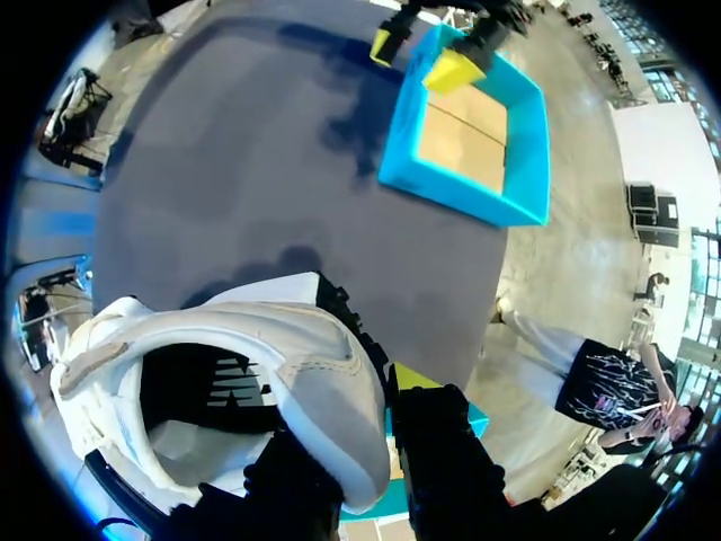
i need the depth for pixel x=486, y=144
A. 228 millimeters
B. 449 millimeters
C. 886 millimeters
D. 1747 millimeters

B. 449 millimeters

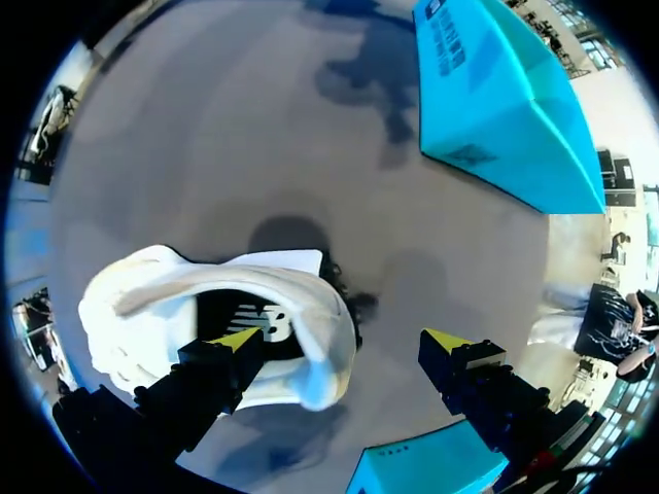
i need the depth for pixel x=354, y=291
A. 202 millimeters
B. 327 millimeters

A. 202 millimeters

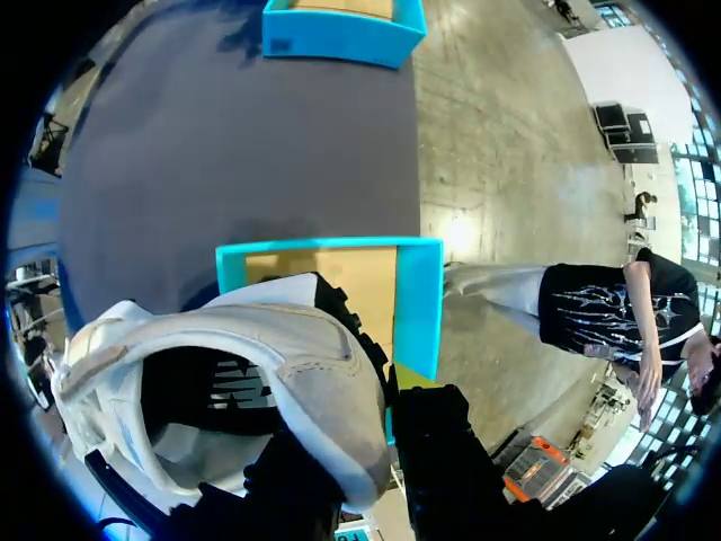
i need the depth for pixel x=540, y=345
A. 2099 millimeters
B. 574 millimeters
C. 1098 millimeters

A. 2099 millimeters

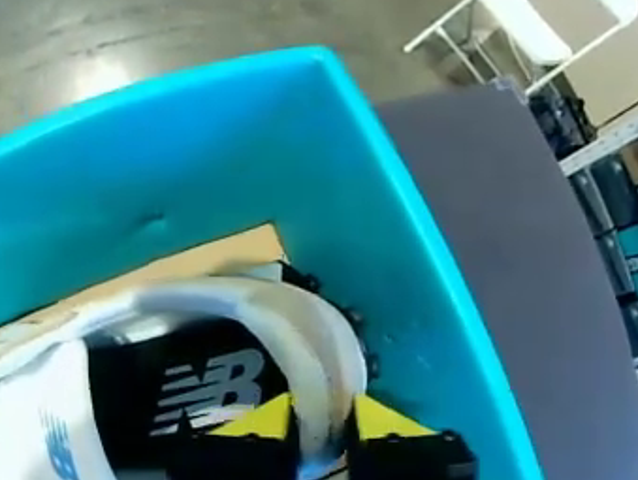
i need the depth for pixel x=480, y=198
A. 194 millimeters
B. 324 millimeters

B. 324 millimeters

